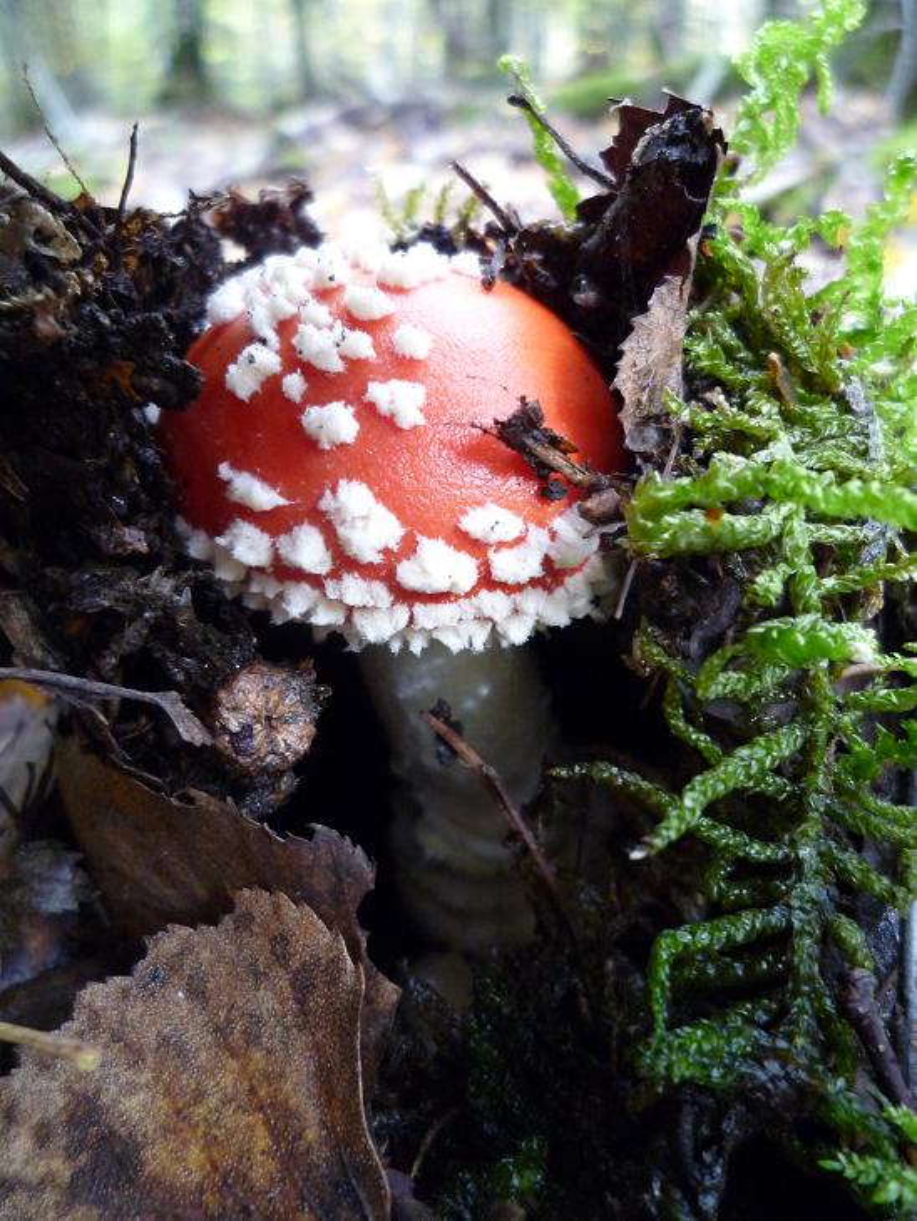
distance the fly agaric mushroom at <402, 515> to the small stick at <521, 830> (cm)	3.6
depth to the small stick at <521, 830> (cm)	14.9
the fly agaric mushroom depth from viewpoint (cm)	14.1
the white mushroom stem at <454, 793>/the twig at <874, 1034> farther from lens	white mushroom stem
camera range to the spot at pixel <286, 969> (cm)	13.3
depth to the spot at pixel <814, 970> (cm)	13.2
range to the spot at pixel <834, 945> (cm)	13.5
